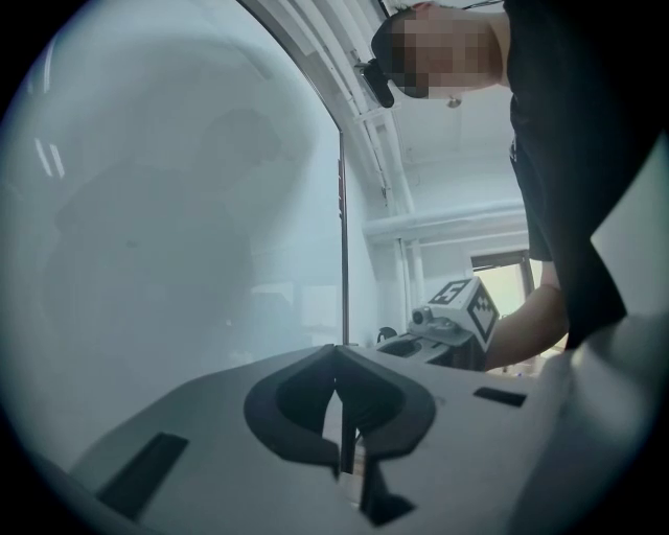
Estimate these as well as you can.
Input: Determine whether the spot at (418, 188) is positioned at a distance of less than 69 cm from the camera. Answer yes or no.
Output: no
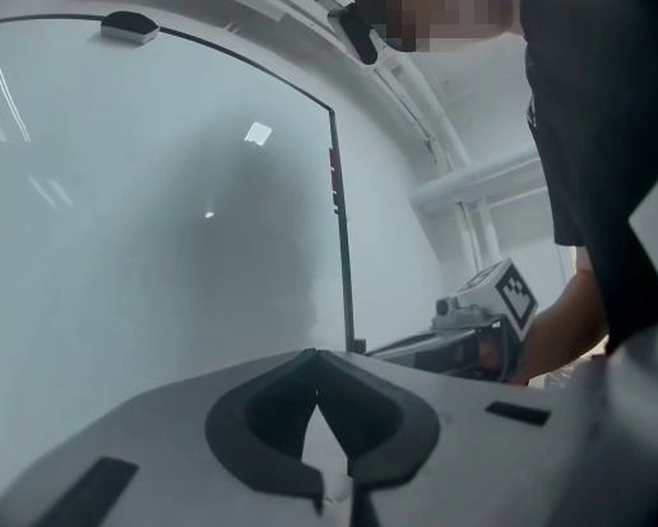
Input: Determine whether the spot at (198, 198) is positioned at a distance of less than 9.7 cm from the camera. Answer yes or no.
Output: no
